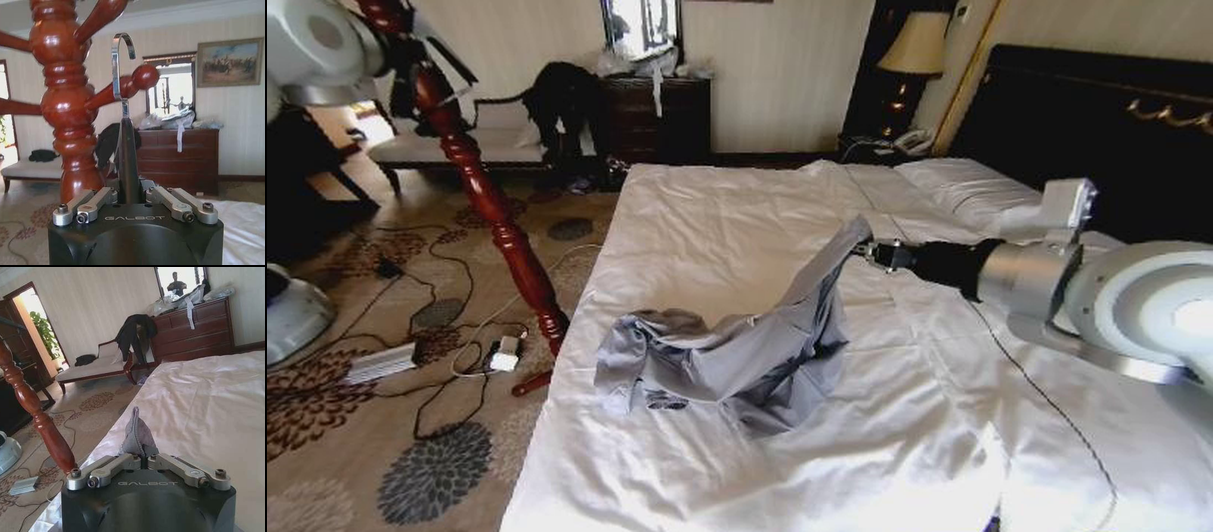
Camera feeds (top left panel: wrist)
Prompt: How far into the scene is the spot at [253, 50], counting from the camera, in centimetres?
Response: Around 303.5 centimetres.

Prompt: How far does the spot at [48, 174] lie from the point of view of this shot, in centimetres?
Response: Around 302.9 centimetres.

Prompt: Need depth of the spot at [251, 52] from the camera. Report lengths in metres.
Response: Around 3.043 metres.

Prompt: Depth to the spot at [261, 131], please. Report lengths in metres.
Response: Around 3.210 metres.

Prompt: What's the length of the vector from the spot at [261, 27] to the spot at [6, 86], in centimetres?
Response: Around 404.6 centimetres.

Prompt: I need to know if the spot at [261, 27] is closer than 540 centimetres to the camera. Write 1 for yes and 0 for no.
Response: 1

